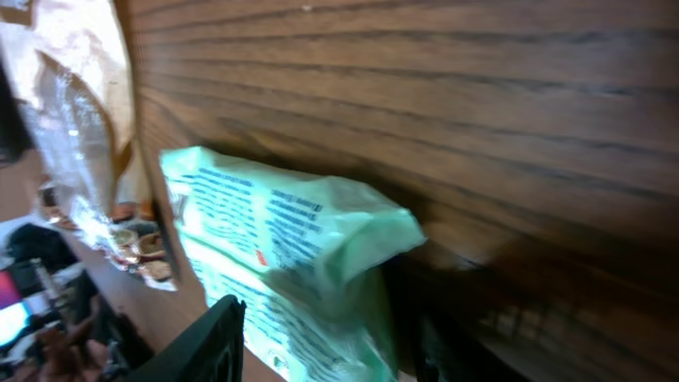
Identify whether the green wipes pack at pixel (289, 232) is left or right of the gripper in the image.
left
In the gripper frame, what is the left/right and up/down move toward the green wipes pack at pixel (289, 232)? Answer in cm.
left: 1.2 centimeters; up: 2.2 centimeters
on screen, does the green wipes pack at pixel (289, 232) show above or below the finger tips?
above
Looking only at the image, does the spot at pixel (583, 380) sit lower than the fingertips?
yes
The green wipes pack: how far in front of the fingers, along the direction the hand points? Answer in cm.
approx. 0.7 centimeters
